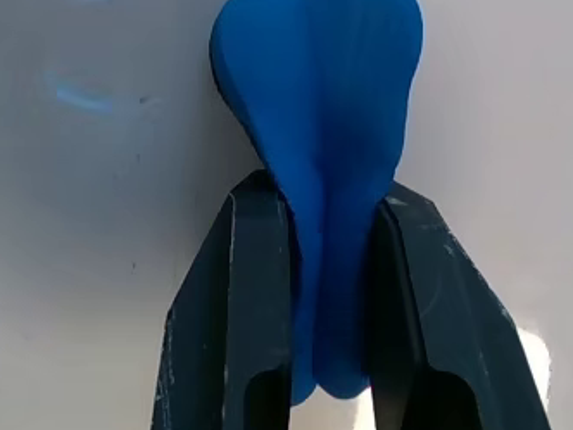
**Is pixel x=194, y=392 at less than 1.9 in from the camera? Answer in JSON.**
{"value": false}

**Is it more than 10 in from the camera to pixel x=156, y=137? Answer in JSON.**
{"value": false}

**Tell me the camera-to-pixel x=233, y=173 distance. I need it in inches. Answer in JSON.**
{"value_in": 5.9}

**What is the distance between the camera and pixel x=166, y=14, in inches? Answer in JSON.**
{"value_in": 5.3}

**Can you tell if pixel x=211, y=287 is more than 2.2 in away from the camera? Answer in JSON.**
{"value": true}

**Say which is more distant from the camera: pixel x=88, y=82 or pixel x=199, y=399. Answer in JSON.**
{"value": "pixel x=88, y=82"}

